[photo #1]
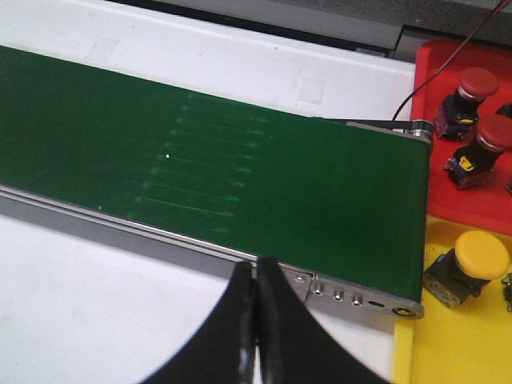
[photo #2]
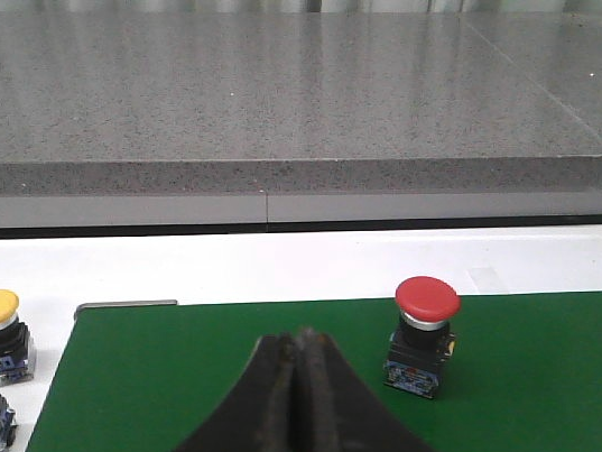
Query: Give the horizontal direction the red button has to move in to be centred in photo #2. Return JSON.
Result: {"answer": "left"}
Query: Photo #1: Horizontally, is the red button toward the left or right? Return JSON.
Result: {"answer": "right"}
